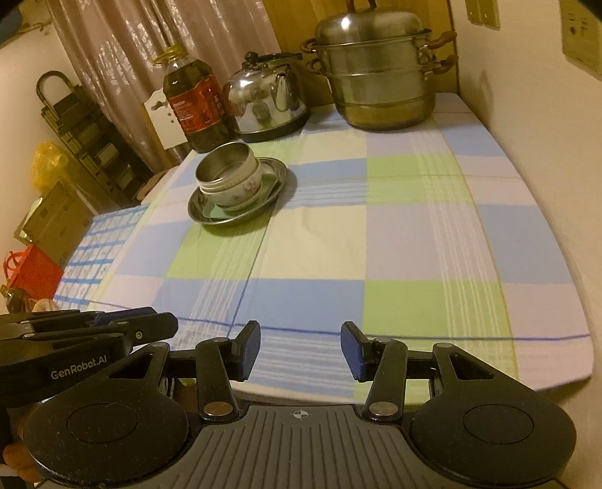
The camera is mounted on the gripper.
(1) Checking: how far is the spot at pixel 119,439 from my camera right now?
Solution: Roughly 4.0 centimetres from the viewpoint.
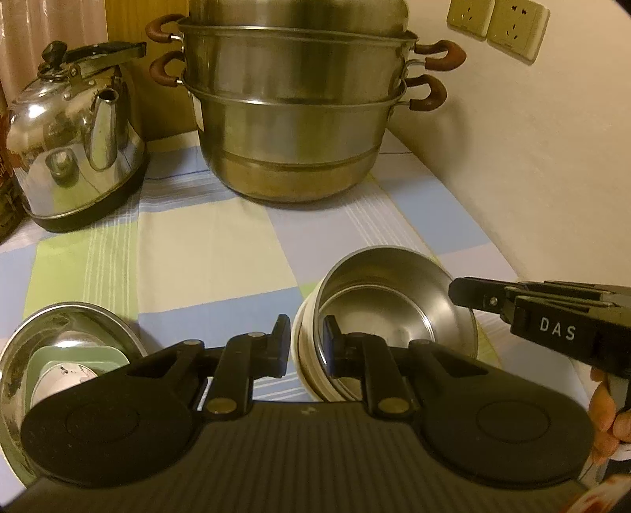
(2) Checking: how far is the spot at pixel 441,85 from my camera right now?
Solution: Roughly 31.1 centimetres from the viewpoint.
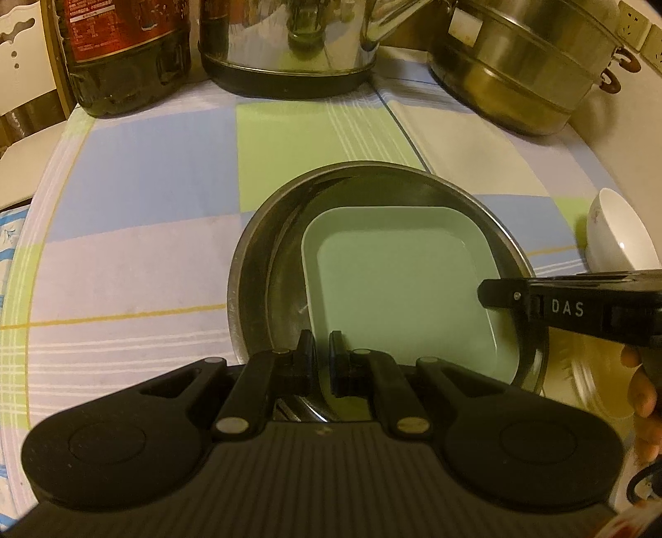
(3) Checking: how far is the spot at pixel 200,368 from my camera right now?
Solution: Roughly 8.7 centimetres from the viewpoint.
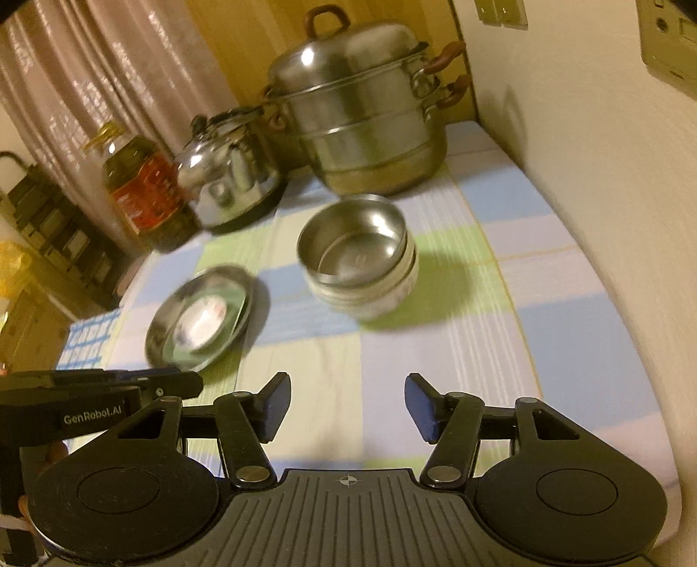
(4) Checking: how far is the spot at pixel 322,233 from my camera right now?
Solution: Roughly 36.2 centimetres from the viewpoint.
